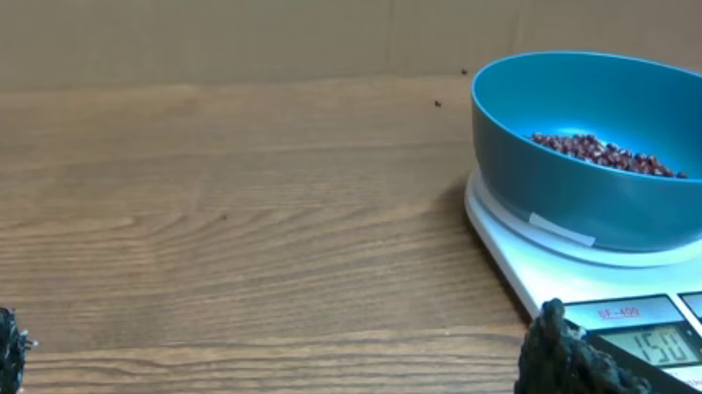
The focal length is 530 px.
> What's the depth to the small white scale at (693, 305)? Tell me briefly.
Looks like 0.28 metres.
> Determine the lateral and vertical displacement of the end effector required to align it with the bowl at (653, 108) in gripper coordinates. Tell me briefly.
Move the gripper 0.26 metres right and 0.06 metres down.
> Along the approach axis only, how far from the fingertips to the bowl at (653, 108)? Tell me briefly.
About 0.27 metres along the axis.
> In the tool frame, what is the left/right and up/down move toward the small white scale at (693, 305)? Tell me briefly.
Go 0.22 metres right and 0.13 metres down.
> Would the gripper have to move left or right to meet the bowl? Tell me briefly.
Right.
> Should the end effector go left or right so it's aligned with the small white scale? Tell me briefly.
Right!
